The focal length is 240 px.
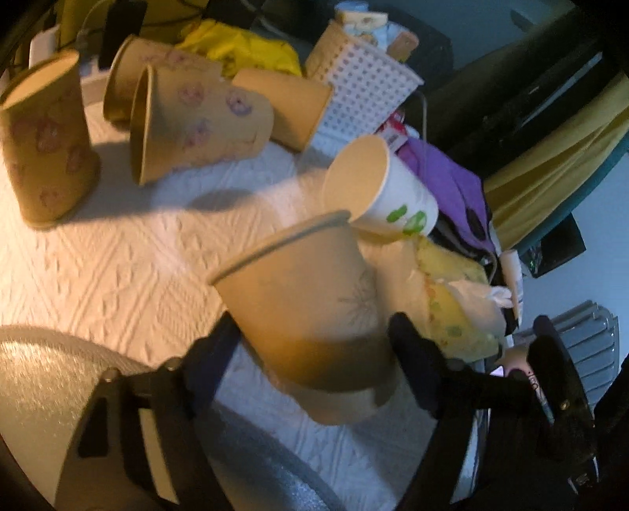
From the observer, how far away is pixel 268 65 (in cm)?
16.6

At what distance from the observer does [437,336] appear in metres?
0.123

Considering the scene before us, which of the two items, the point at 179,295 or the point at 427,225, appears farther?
the point at 427,225

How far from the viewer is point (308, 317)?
0.078 meters

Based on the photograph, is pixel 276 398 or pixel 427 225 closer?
pixel 276 398

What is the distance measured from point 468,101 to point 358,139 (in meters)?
0.772

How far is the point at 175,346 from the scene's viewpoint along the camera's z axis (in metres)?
0.098

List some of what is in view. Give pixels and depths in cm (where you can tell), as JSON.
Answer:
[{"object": "plain brown paper cup", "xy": [315, 311], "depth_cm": 7.8}, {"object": "round grey mat", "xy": [47, 377]}]

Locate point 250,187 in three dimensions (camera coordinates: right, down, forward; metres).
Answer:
(-0.044, -0.048, 0.163)

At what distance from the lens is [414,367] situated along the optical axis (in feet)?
0.260

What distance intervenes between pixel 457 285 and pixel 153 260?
192 mm

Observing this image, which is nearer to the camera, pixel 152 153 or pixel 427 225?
pixel 152 153

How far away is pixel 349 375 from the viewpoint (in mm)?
82

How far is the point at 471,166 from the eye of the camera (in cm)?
68.2

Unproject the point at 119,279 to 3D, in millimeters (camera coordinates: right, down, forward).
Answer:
(-100, 13, 95)

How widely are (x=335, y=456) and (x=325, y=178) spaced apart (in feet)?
0.680

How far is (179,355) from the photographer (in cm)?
9.7

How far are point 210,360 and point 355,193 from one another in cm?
13.2
